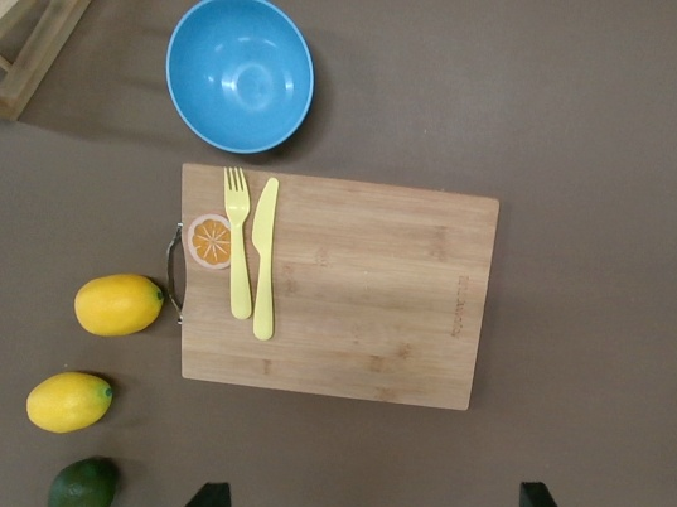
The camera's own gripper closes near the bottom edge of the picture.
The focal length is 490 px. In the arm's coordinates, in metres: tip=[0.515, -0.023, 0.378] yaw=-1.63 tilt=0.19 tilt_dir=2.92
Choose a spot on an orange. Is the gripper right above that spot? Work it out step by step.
Orange: at (208, 232)
Going straight down, the gripper lands at: (407, 273)
Offset right in the picture ≈ -0.208 m
Offset up in the picture ≈ 0.047 m
Picture right, in the arm's axes = (cos(yaw), sin(yaw)) = (cos(-1.63), sin(-1.63)) = (-0.059, -0.998)
Picture up, in the arm's axes = (-sin(yaw), cos(yaw)) = (0.998, -0.059)
Move = offset right × picture right + offset up × picture up = -0.208 × (-0.059, -0.998) + 0.047 × (0.998, -0.059) = (0.059, 0.205) m
Target = tip + move = (0.515, -0.023) + (0.059, 0.205) = (0.574, 0.182) m
Distance to move = √(0.059² + 0.205²) = 0.213 m
Lined up (within 0.02 m)? 0.213 ≥ 0.02, so no
